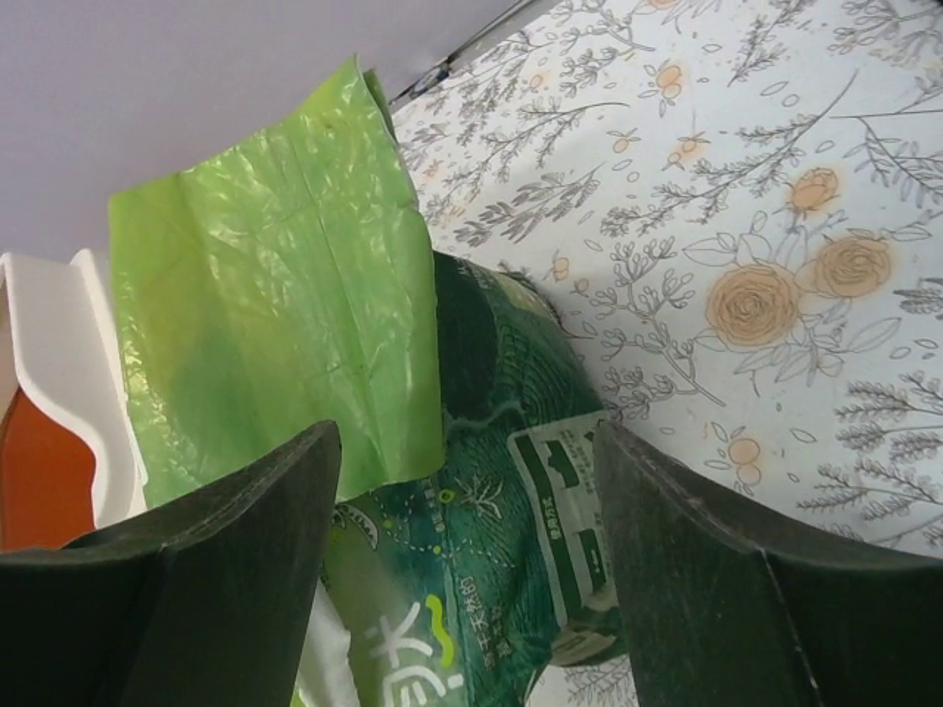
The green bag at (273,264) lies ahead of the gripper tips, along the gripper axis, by 0.067 m.
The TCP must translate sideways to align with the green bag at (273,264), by 0.065 m to the left.
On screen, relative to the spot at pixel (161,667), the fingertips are higher.
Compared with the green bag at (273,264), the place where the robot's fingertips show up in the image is lower.
